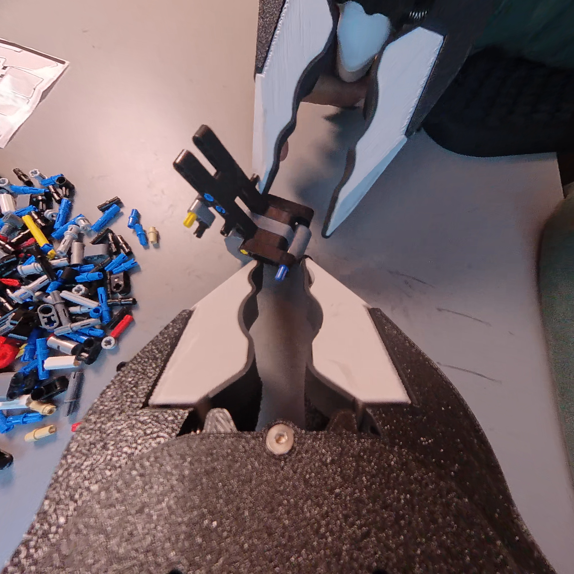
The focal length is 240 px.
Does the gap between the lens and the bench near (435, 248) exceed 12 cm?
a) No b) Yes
b) Yes
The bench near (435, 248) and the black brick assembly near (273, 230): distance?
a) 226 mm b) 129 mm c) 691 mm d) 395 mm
b) 129 mm
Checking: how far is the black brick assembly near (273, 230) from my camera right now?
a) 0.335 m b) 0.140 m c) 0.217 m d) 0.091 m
b) 0.140 m
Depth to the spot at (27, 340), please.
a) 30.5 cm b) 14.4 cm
b) 14.4 cm
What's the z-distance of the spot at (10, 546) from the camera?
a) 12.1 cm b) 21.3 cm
a) 12.1 cm
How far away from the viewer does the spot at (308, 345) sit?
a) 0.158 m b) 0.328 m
a) 0.158 m
